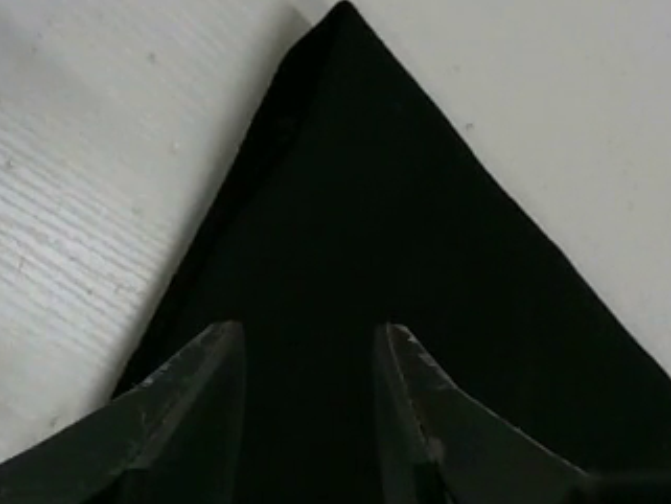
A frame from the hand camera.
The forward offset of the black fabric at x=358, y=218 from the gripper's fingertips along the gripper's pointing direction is 101 millimeters.
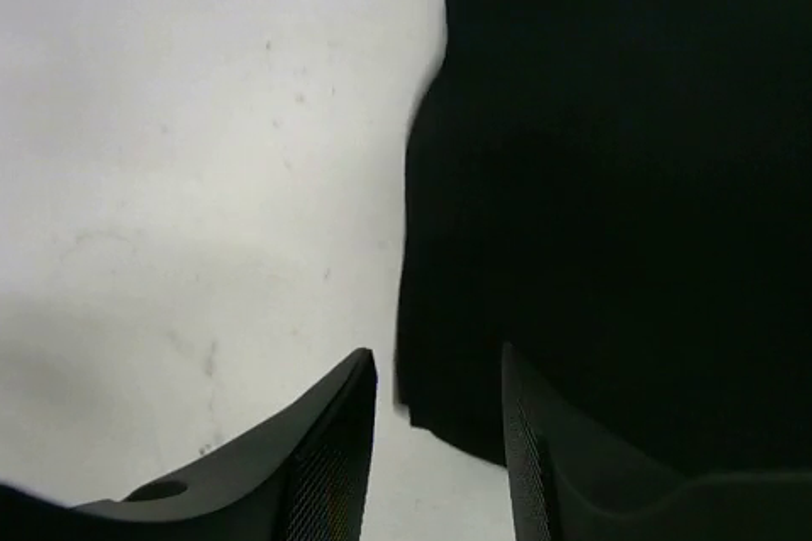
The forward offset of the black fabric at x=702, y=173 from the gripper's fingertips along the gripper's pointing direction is 63 millimeters.
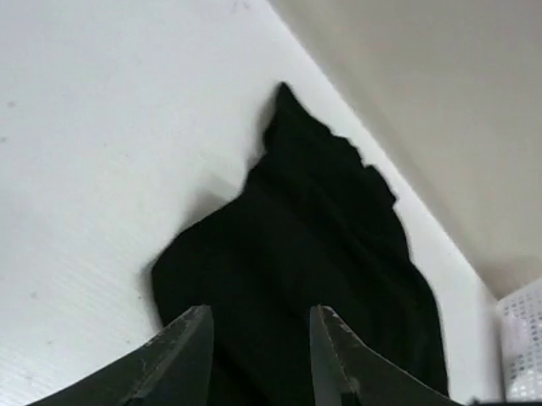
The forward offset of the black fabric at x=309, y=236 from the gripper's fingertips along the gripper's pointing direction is 231 millimeters.
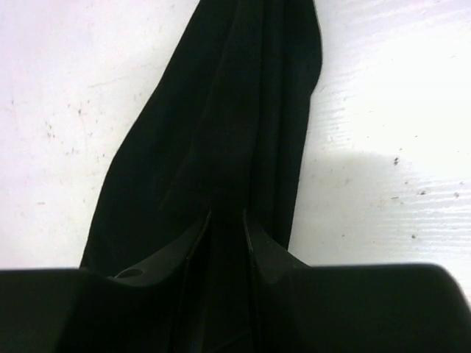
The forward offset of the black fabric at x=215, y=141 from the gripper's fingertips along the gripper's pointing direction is 43 millimeters.
